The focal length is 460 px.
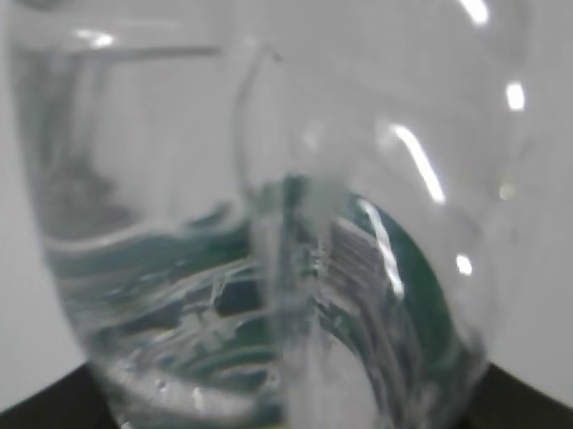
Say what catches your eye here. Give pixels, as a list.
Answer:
- green label [403, 273]

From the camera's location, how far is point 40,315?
345 millimetres

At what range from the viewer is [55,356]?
0.36 m

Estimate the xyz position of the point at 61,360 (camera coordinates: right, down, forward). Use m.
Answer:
(-0.175, 0.114, 0.363)

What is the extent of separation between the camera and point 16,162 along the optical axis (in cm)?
33.4

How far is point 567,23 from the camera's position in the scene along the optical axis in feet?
0.95

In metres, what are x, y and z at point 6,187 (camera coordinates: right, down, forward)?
(-0.195, -0.019, 0.322)

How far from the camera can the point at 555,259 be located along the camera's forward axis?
0.27 m

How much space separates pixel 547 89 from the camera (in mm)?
289

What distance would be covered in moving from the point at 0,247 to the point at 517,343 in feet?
1.09

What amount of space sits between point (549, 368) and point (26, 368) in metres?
0.34

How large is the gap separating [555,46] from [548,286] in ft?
0.49

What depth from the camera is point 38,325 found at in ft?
1.12

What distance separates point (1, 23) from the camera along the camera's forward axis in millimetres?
329

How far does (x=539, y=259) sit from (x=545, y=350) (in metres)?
0.05
